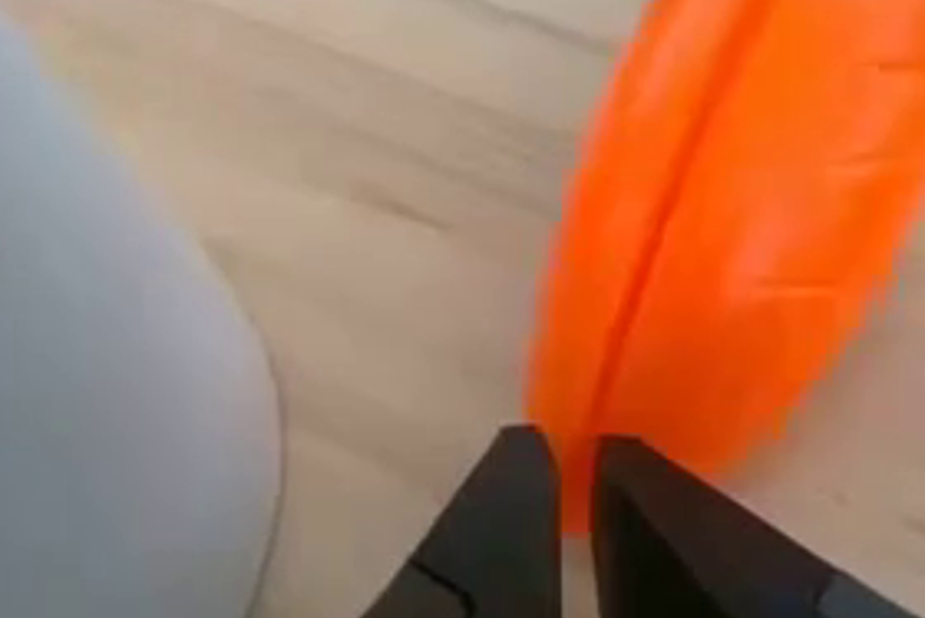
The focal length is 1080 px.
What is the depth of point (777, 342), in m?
0.113
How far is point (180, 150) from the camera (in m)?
0.171
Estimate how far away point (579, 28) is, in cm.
16.5
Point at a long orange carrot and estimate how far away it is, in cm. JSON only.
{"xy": [768, 140], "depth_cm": 11.3}
